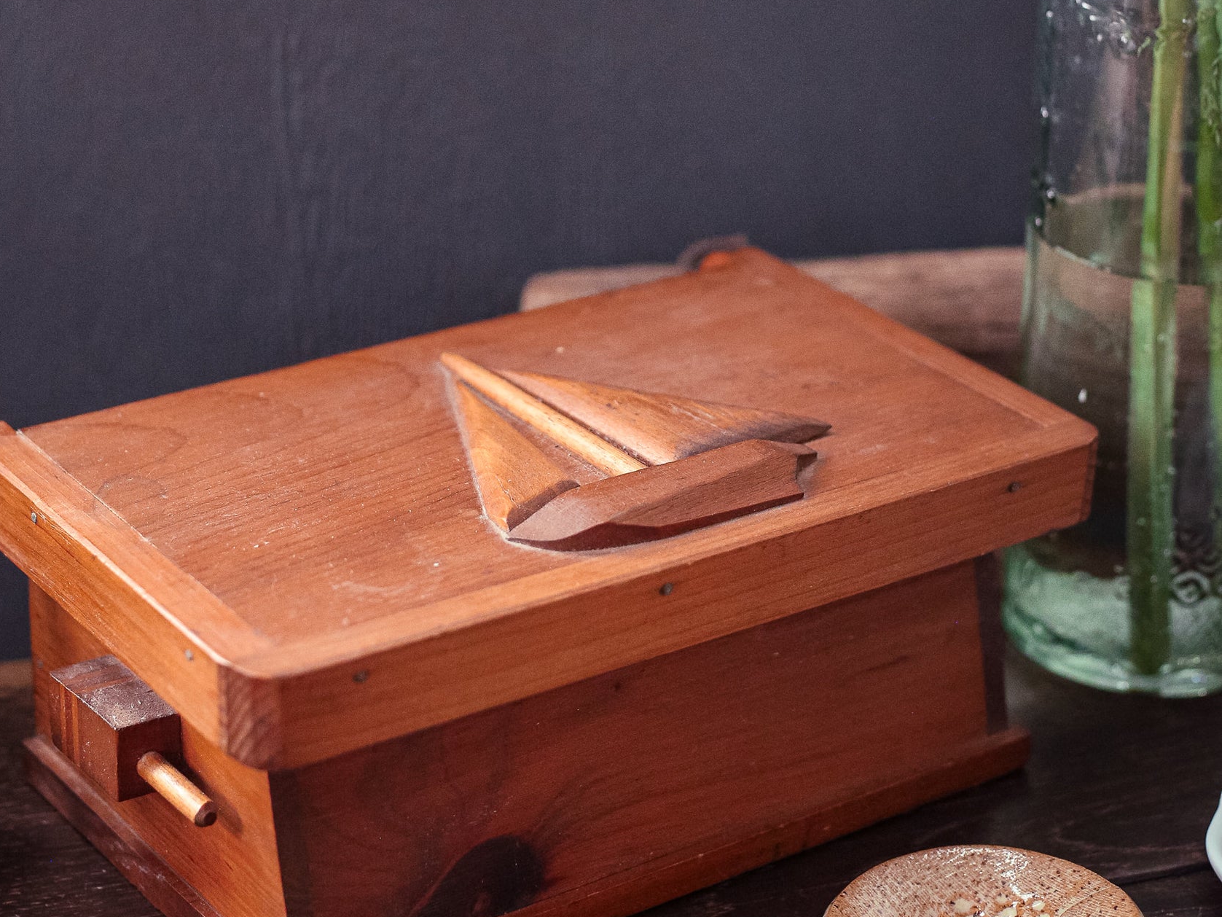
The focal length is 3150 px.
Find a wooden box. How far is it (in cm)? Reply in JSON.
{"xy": [521, 617], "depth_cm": 67.0}
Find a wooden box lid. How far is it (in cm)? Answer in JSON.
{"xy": [400, 549], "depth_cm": 69.3}
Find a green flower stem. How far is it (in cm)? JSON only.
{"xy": [1158, 143], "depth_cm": 78.0}
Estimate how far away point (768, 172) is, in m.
0.970
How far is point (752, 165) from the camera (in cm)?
96.8
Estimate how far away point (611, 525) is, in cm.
69.3
